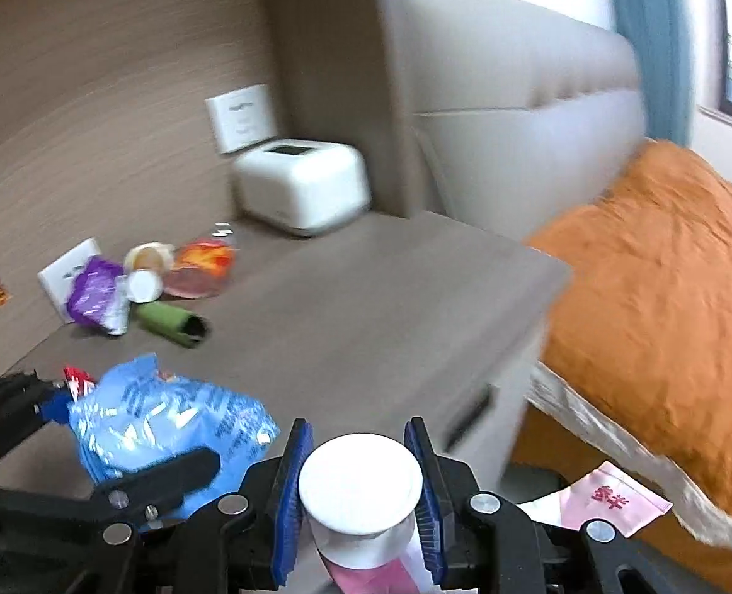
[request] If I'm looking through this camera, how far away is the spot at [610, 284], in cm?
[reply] Approximately 71.6 cm.
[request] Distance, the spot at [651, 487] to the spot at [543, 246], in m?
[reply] It comes to 0.532 m.
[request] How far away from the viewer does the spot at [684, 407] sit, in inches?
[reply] I'd estimate 18.8 in.
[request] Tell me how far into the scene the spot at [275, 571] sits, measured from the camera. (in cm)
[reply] Estimated at 6.1 cm.
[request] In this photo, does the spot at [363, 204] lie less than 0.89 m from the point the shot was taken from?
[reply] Yep
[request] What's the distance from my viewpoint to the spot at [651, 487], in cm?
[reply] That's 52.1 cm.
